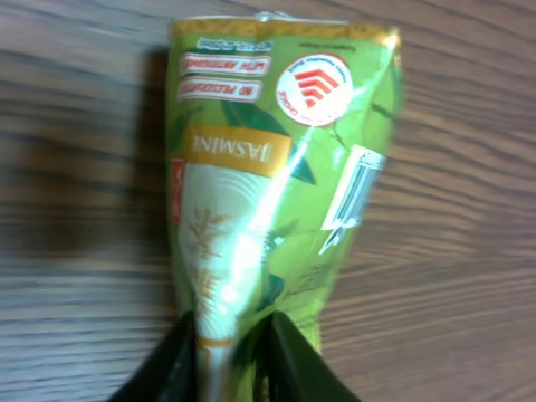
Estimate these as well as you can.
**How far forward until the jaws are level with the packet seen at x=284, y=89, in centimetres? Tell me briefly.**
0.5 cm or so.

**Across and up/down, how far is the packet seen at x=284, y=89 from where the TCP is pointing, in centimetres? Tell me briefly.**
Go 1.1 cm to the right and 6.1 cm up.

